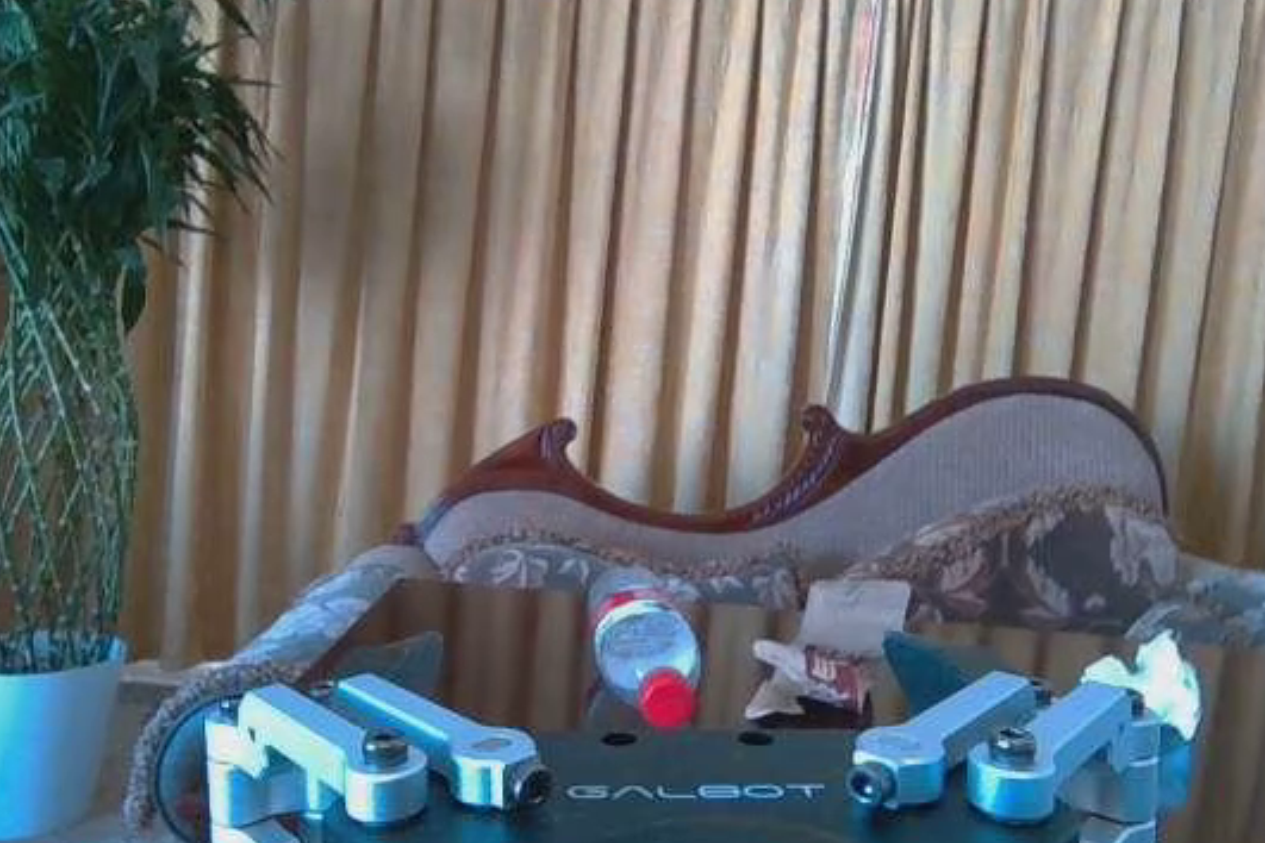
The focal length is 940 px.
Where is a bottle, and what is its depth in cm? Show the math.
Position in the image: (644, 637)
Opposite edges: (597, 653), (696, 641)
Span in pixels = sqrt((696 - 597)^2 + (653 - 641)^2) = 100 px
Actual span: about 6.9 cm
Depth = focal length * actual span / span in pixels = 940 * 6.9 / 100 = 64.9 cm
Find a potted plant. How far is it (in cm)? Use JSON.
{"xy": [67, 98], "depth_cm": 172.9}
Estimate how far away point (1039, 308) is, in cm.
262.7
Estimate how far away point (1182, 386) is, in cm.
264.0
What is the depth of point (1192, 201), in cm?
260.7
